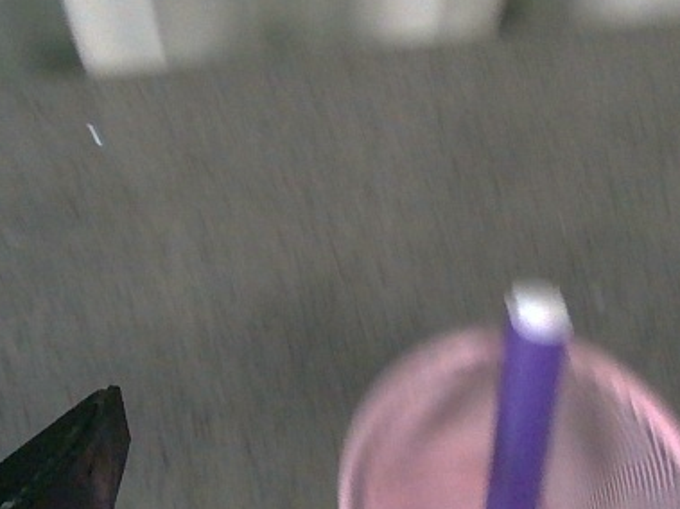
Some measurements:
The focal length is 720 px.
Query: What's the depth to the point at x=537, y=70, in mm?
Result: 426 mm.
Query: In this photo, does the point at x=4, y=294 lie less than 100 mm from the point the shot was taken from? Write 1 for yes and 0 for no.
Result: 0
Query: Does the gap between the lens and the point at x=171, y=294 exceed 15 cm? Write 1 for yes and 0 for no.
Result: 1
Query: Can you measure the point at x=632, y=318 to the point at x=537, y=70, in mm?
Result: 173 mm.
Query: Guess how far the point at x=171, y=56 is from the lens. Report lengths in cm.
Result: 40 cm.
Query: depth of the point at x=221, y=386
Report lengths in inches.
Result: 11 in.
